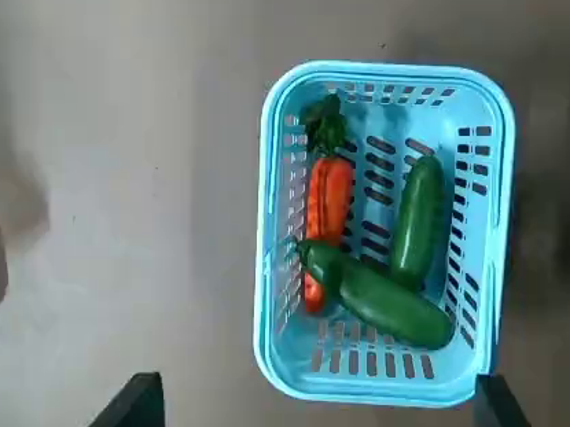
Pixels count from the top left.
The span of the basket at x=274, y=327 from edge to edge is 20.0 cm.
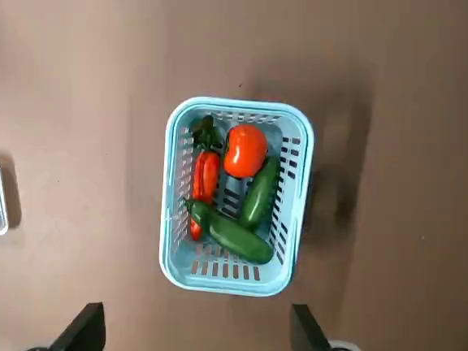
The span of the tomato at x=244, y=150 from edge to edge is 6.7 cm.
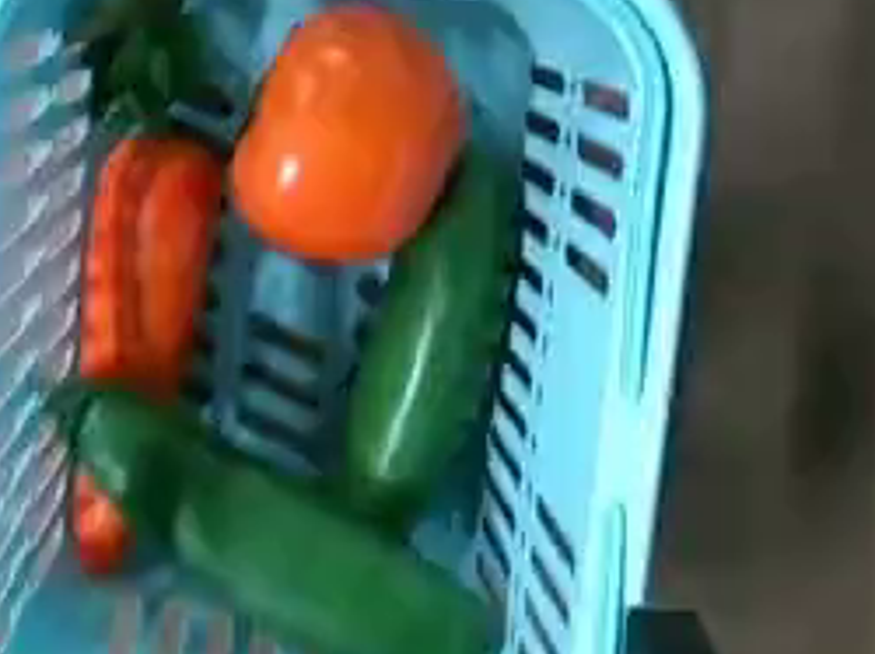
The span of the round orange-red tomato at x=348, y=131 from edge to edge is 6.8 cm.
